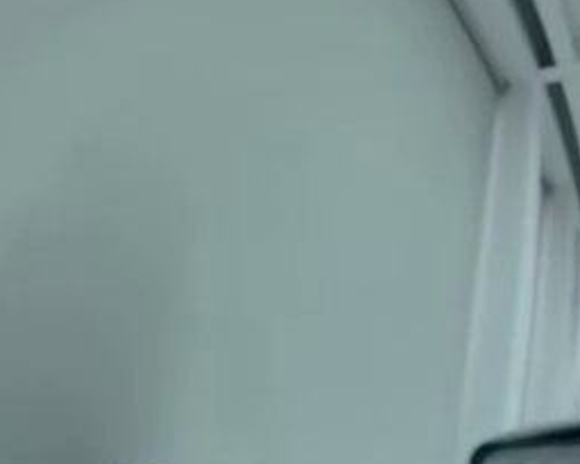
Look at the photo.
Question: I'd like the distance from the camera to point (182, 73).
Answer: 56.5cm.

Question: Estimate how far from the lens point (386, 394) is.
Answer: 78.4cm.

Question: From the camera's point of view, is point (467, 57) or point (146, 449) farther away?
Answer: Point (467, 57).

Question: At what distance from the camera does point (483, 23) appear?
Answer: 127.7cm.

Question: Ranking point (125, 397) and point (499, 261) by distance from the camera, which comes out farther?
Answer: Point (499, 261).

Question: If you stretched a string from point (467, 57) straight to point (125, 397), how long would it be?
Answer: 157.1cm.

